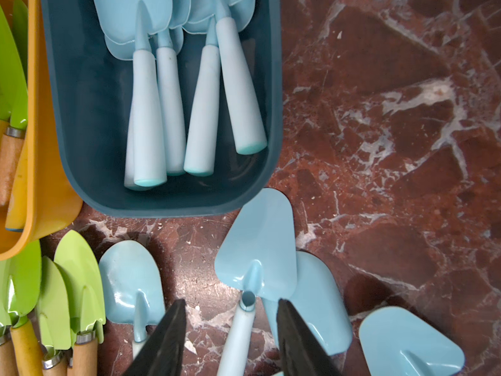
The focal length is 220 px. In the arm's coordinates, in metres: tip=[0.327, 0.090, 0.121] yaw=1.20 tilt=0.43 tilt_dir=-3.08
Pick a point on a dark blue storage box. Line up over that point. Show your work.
Dark blue storage box: at (80, 125)
Spot straight below the gripper: (254, 236)
Offset right in the image ≈ -0.139 m
Offset up in the image ≈ 0.090 m
Image right, in the arm's axes = (cos(yaw), sin(yaw)) = (cos(1.20), sin(1.20)) = (0.362, 0.932)
Image up, in the arm's axes = (-sin(yaw), cos(yaw)) = (-0.932, 0.362)
Move = offset right × image right + offset up × image up = -0.139 × (0.362, 0.932) + 0.090 × (-0.932, 0.362) = (-0.134, -0.097) m
Goal = tip + move = (0.327, 0.090) + (-0.134, -0.097) = (0.193, -0.007) m
Distance to move = √((-0.134)² + (-0.097)²) = 0.165 m
Lined up to begin with (within 0.02 m)? 0.165 ≥ 0.02, so no
